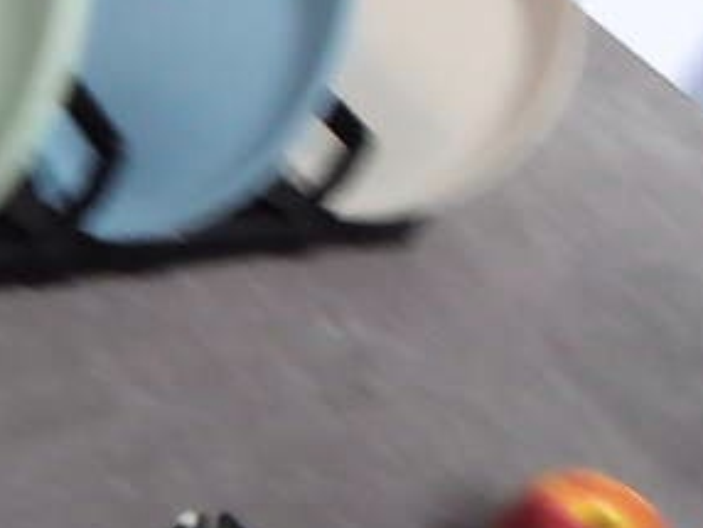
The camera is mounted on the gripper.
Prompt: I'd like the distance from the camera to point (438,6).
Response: 0.655 metres from the camera.

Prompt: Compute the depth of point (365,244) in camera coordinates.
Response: It's about 0.641 metres away.

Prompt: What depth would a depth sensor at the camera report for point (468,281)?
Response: About 0.660 metres.

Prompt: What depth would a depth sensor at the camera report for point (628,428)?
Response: Depth: 0.615 metres.

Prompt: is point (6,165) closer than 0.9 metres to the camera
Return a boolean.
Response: true

